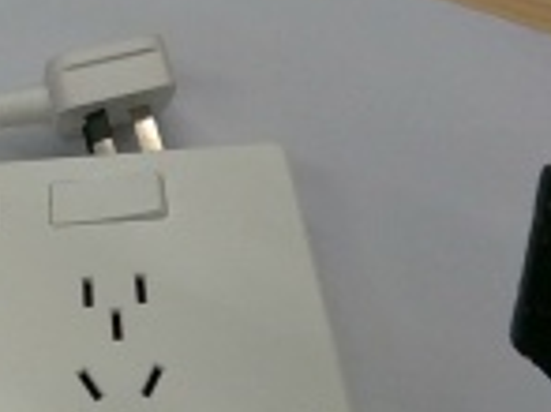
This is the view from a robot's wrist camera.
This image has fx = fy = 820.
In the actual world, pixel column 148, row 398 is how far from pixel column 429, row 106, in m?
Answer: ~0.140m.
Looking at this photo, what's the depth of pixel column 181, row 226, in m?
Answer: ~0.203m.
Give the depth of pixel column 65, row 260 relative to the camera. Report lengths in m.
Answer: ~0.194m.
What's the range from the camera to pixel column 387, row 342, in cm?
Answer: ~22.2cm.
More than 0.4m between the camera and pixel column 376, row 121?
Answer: No.
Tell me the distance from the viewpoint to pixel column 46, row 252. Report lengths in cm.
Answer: ~19.4cm.
